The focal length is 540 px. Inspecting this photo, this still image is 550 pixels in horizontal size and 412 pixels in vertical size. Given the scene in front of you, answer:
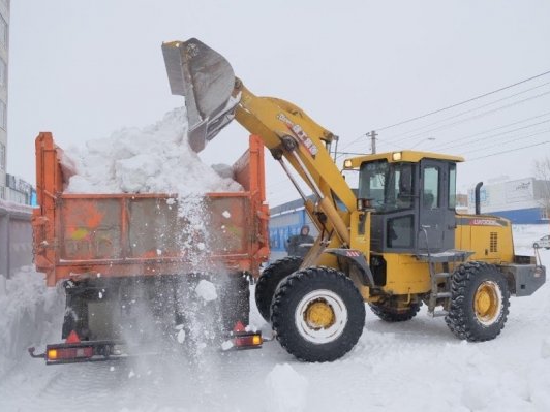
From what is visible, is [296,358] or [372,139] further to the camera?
[372,139]

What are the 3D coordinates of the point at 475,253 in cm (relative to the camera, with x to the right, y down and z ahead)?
(286, 68, 764)

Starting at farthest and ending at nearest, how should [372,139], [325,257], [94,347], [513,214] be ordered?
[513,214]
[372,139]
[325,257]
[94,347]

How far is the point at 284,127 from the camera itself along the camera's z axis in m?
6.58

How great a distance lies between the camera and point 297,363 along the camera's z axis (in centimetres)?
592

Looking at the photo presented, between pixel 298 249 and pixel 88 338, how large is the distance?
18.2 ft

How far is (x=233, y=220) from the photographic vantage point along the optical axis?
211 inches

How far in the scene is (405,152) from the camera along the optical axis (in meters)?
6.85

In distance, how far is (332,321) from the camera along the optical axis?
6.12 meters

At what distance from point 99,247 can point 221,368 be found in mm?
1834

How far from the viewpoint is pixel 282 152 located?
677 cm

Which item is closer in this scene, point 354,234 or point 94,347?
point 94,347

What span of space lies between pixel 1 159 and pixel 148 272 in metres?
40.3

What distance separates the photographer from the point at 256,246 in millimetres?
5414

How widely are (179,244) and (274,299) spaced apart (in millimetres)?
1340

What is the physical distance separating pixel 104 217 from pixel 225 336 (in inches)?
63.9

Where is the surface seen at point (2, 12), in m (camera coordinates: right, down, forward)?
(-20.35, -14.45, 40.51)

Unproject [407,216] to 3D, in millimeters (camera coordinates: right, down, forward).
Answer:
(1724, 134, 6951)

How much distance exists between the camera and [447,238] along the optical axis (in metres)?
7.28

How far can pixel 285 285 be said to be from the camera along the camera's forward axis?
5.95 meters

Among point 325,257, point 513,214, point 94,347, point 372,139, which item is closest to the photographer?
point 94,347

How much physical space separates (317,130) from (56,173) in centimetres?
326
